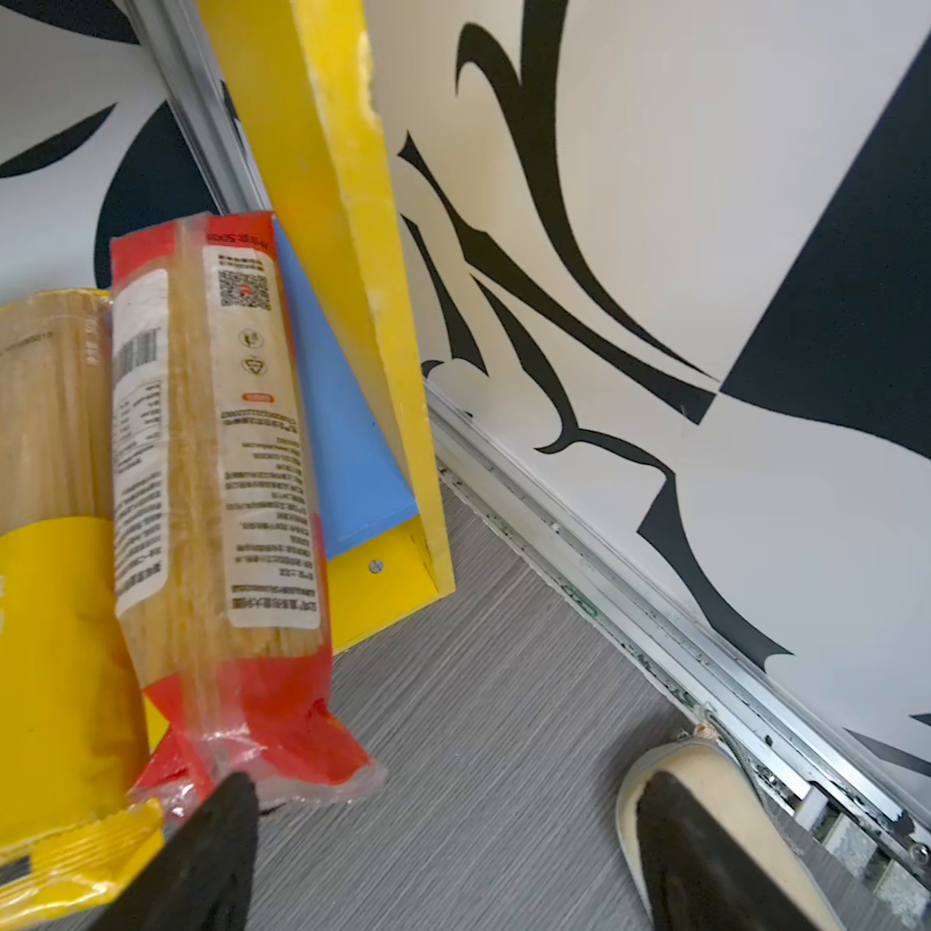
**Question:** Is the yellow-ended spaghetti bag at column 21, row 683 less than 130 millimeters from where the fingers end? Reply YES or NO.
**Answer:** NO

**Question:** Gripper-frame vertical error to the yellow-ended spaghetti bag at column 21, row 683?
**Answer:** 49 millimeters down

